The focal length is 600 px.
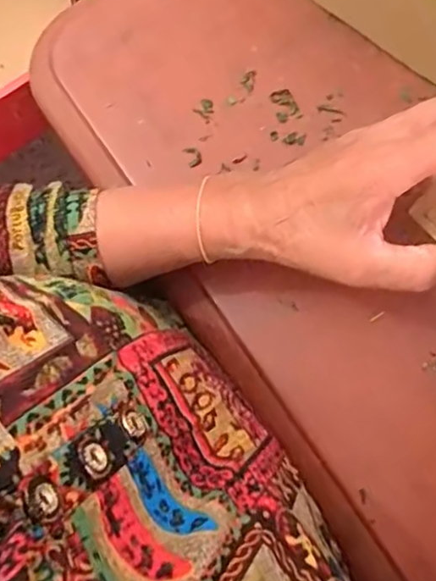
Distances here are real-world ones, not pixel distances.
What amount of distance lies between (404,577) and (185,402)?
0.166 meters

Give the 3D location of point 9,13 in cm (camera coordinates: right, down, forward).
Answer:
(-23.7, -31.6, 64.6)

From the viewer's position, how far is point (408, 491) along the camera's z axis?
14.50 inches

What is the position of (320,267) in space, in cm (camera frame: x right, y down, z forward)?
(5.2, -1.4, 30.4)

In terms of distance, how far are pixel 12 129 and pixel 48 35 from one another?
5.48 inches

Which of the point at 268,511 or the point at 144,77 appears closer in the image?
the point at 268,511

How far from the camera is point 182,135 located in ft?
1.400

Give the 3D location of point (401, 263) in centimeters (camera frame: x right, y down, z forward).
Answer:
(9.1, -1.5, 29.2)

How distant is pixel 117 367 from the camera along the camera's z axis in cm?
28.2

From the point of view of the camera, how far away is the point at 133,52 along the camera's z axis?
1.462 feet

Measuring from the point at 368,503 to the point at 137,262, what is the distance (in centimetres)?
19.5

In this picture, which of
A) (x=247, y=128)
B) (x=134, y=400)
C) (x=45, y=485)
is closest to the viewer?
(x=45, y=485)

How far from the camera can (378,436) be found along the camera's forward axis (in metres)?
0.378

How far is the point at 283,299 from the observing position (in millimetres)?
397

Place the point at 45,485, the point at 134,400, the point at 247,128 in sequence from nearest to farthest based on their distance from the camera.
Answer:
1. the point at 45,485
2. the point at 134,400
3. the point at 247,128

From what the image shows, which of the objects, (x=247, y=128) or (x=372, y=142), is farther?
(x=247, y=128)

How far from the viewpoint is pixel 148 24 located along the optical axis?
1.454ft

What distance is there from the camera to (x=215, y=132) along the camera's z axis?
1.383 feet

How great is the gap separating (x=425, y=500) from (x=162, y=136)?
290 millimetres

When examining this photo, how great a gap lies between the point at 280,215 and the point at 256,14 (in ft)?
0.702

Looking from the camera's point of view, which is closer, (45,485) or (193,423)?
(45,485)

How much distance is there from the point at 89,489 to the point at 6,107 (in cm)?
42.9

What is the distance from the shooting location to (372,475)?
0.376 meters
